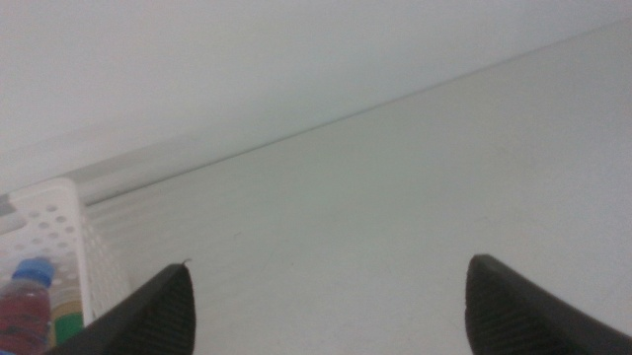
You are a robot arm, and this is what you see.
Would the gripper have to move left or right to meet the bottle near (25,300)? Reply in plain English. Relative to my fingers, the bottle near (25,300) is on my left.
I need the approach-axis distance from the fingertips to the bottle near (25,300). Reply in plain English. The gripper's remaining advance to be level with the bottle near (25,300) is 0.225 m.
